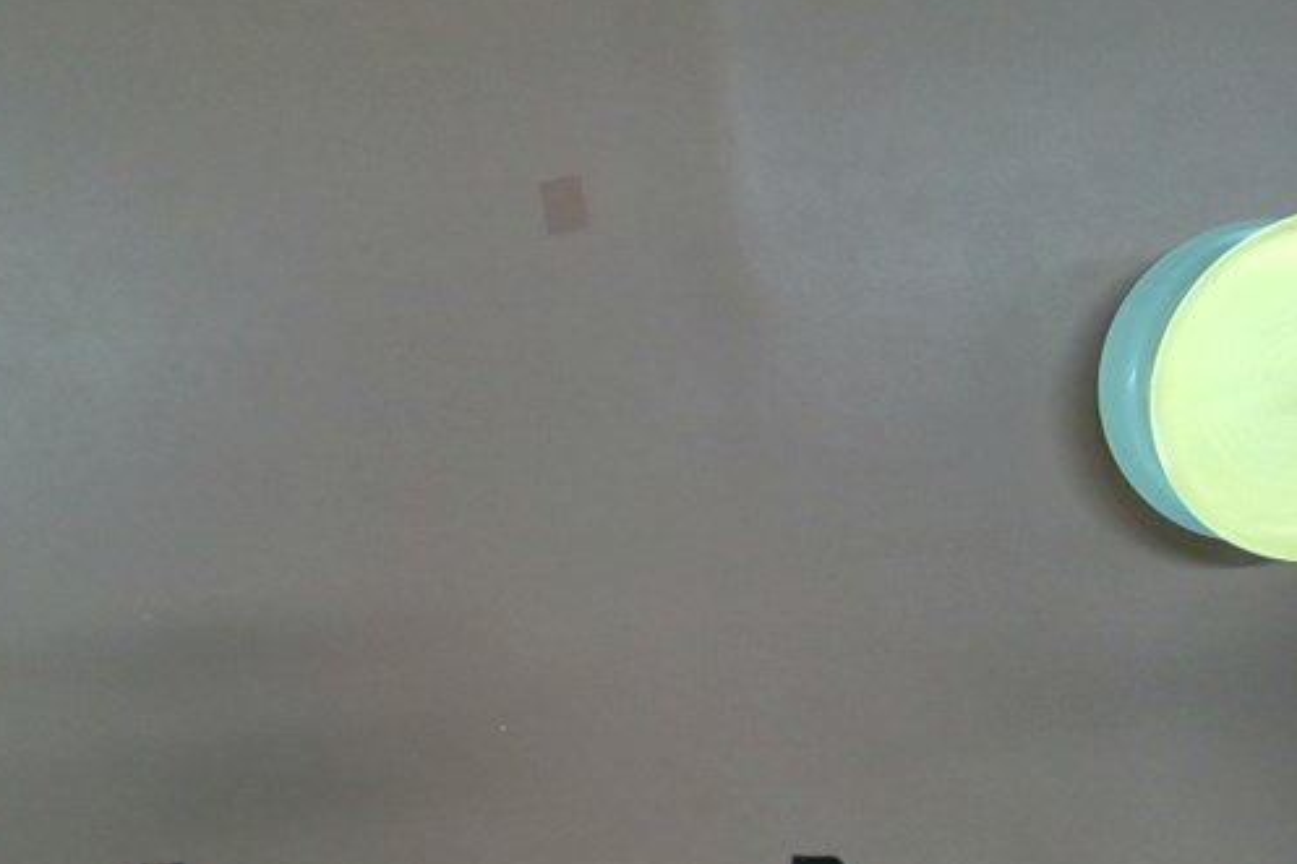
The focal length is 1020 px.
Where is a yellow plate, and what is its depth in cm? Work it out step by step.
Location: (1266, 392)
Edges: (1268, 228), (1268, 554)
Span in the image = 554 - 228 = 326 px
Real span ~ 17.7 cm
Distance = focal length * real span / span in the image = 1020 * 17.7 / 326 = 55.4 cm
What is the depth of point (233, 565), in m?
0.597
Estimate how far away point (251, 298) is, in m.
0.580
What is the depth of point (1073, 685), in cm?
58.8
